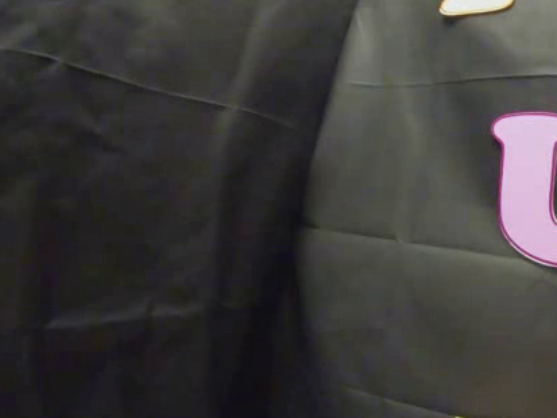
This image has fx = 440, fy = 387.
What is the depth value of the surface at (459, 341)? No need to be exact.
67 centimeters.
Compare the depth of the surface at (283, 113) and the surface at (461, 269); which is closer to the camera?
The surface at (461, 269).
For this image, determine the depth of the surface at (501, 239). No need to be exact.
65 centimeters.
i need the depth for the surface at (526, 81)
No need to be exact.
65 centimeters.
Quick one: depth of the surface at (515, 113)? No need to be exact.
66 centimeters.
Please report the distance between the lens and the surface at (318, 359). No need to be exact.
91 centimeters.
